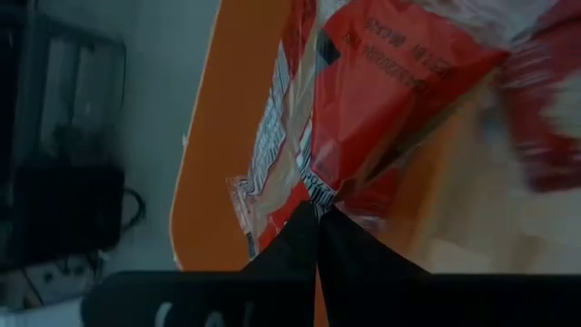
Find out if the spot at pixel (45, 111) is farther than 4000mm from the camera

No

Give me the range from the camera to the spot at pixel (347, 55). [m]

About 0.099m

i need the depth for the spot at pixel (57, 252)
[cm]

About 178.5cm

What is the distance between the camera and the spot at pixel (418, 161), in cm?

About 24.3cm

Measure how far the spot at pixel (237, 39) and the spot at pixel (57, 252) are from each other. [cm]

About 216.7cm

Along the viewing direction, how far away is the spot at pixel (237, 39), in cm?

About 25.4cm

